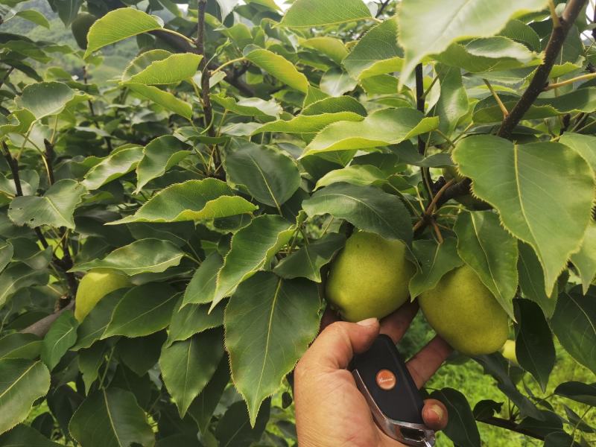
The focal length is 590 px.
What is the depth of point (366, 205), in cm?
44.8
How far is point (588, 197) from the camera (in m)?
0.335
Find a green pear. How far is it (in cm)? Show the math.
Position in the image: (369, 277)
Edge pixels: (340, 314), (398, 241)
Size in the image = sqrt((398 - 340)^2 + (314 - 241)^2) = 93 px
Actual size: about 7.3 cm
Depth = focal length * actual size / size in the image = 590 * 7.3 / 93 = 46.3 cm
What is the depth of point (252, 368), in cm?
42.1
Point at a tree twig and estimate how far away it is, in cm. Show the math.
Position in the image: (420, 139)
Edge pixels: (419, 63), (429, 199)
Size in the image = sqrt((429 - 419)^2 + (199 - 63)^2) = 136 px
Actual size: about 10.9 cm
Depth = focal length * actual size / size in the image = 590 * 10.9 / 136 = 47.3 cm
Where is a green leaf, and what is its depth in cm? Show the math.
Position in the image: (269, 333)
Edge pixels: (251, 424), (285, 279)
Size in the image = sqrt((285 - 251)^2 + (424 - 279)^2) = 149 px
Actual size: about 10.9 cm
Depth = focal length * actual size / size in the image = 590 * 10.9 / 149 = 43.2 cm
